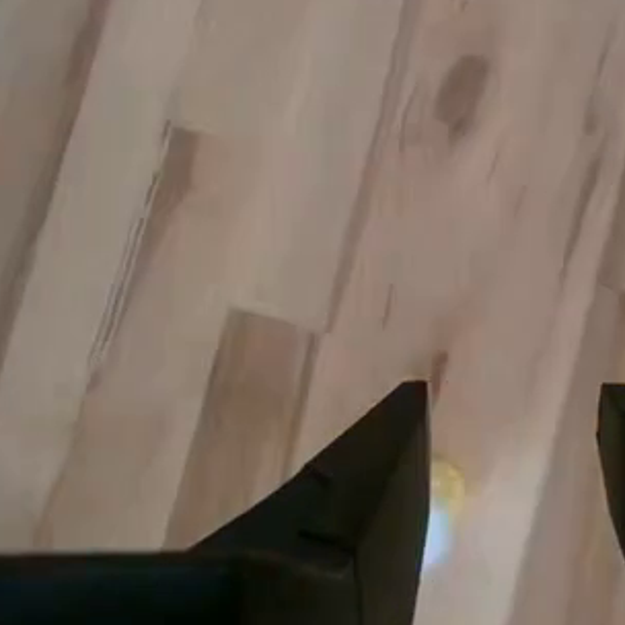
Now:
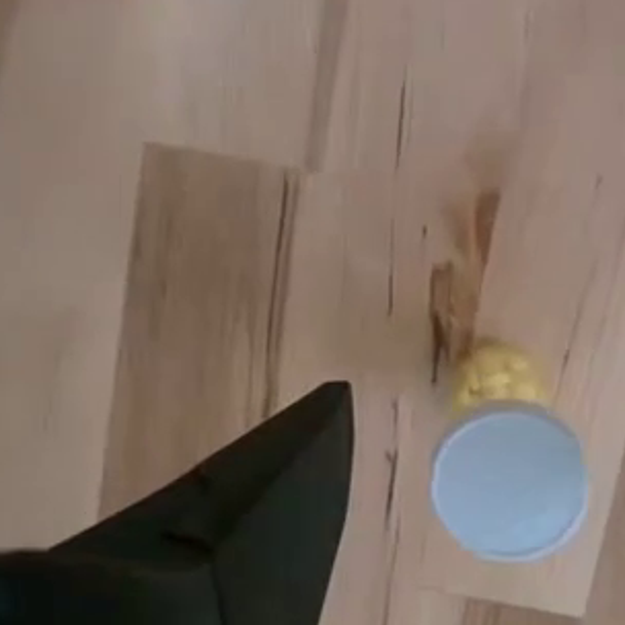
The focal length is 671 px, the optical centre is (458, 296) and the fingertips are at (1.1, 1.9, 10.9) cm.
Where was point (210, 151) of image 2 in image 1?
[267, 315]
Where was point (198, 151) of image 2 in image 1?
[260, 314]
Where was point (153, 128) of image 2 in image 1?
[235, 298]
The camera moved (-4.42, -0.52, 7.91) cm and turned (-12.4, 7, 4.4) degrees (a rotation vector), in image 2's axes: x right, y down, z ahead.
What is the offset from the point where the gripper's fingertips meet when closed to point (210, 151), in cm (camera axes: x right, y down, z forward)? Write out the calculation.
Same point in image 1: (267, 315)
Lens distortion: small
Without the rotation = (267, 315) rotated by (12.4, -7, -4.4) degrees = (167, 185)
Disparity in x = 167 - 210 = -43 px
Pixels from centre = 167 - 458 = -291 px
Depth = (focal length · move right - pixels from centre · move ahead) / disparity = (671 · (-4.42) - (-291) · 7.91) / (-43) = (-2965.82 - (-2301.81)) / (-43) = -664.01 / (-43) = 15.4 cm
Right of the camera = (x - centre x) · depth / focal length = (210 - 458) · 15.4 / 671 = -5.7 cm
Down from the camera = (y - centre y) · depth / focal length = (151 - 296) · 15.4 / 671 = -3.3 cm
Offset = (right, down, depth) - fingertips = (-5.7, -3.3, 15.4) - (1.1, 1.9, 10.9) = (-6.8, -5.2, 4.5) cm
Would closing now pinch that exact spot? no
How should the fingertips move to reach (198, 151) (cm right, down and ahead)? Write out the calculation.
Same point in image 1: (260, 314)
Lens distortion: small
Without the rotation = (260, 314) rotated by (12.4, -7, -4.4) degrees = (159, 184)
Disparity in x = 159 - 198 = -39 px
Pixels from centre = 159 - 458 = -299 px
Depth = (focal length · move right - pixels from centre · move ahead) / disparity = (671 · (-4.42) - (-299) · 7.91) / (-39) = (-2965.82 - (-2365.09)) / (-39) = -600.73 / (-39) = 15.4 cm
Right of the camera = (x - centre x) · depth / focal length = (198 - 458) · 15.4 / 671 = -6.0 cm
Down from the camera = (y - centre y) · depth / focal length = (151 - 296) · 15.4 / 671 = -3.3 cm
Offset = (right, down, depth) - fingertips = (-6.0, -3.3, 15.4) - (1.1, 1.9, 10.9) = (-7.1, -5.2, 4.5) cm
Would closing now pinch that exact spot? no
